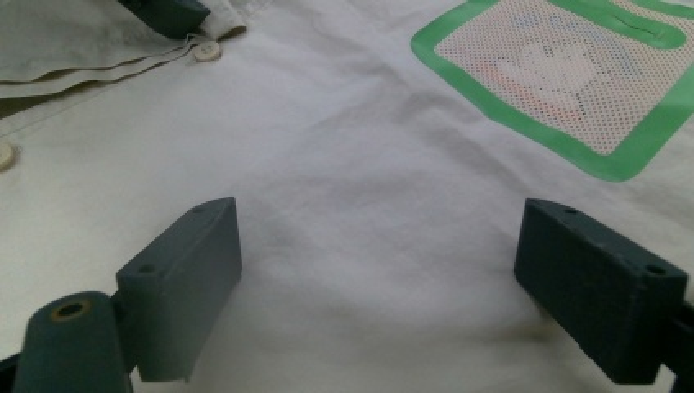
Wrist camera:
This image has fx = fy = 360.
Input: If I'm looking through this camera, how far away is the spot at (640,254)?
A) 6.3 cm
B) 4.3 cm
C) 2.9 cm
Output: A
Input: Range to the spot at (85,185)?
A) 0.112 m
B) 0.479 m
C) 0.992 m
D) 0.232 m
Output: A
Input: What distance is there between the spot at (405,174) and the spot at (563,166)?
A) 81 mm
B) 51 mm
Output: B
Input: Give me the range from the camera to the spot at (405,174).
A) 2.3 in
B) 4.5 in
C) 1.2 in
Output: B
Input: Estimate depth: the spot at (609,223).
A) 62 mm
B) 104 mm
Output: B
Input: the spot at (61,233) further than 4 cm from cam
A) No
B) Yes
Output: B
